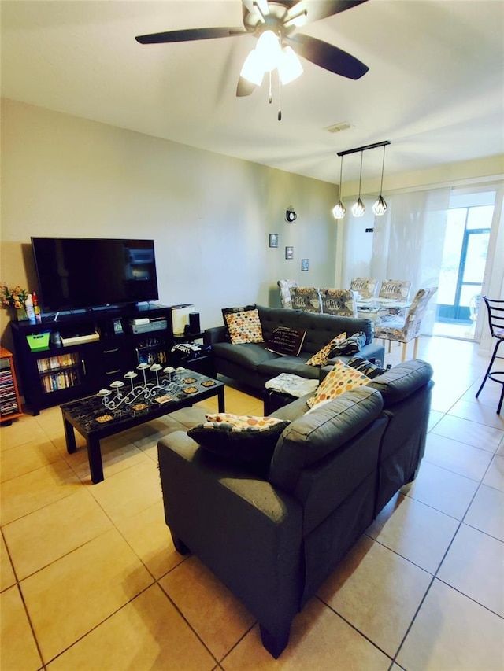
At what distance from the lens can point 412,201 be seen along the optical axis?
555cm

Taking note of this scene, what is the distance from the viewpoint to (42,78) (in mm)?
2438

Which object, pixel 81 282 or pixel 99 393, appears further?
pixel 81 282

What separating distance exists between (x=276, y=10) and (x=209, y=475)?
2.06 m

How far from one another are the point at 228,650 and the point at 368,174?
6330 mm

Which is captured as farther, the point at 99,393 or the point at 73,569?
the point at 99,393

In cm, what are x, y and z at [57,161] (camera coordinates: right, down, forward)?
(-184, -165, 305)

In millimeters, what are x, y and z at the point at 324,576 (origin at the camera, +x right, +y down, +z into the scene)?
(293, 969, 1300)

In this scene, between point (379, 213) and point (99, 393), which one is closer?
point (99, 393)

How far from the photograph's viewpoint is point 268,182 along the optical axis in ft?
16.5

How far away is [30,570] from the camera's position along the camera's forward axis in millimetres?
1560

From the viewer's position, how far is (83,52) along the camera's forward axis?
7.00 ft

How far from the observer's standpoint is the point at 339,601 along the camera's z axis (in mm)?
1396

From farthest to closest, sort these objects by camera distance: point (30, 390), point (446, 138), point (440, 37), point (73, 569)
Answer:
point (446, 138) > point (30, 390) > point (440, 37) > point (73, 569)

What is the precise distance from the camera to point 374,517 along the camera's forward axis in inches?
65.7

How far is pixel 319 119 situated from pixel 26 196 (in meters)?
2.88

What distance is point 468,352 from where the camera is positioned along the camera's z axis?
485 centimetres

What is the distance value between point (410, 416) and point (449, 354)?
12.0 feet

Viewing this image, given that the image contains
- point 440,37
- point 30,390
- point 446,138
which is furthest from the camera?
point 446,138

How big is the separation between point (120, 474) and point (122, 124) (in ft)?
10.9

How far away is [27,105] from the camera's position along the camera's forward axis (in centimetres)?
283

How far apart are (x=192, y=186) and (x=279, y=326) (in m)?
2.09

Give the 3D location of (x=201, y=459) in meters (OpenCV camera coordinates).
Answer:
(-0.21, 0.52, 1.35)
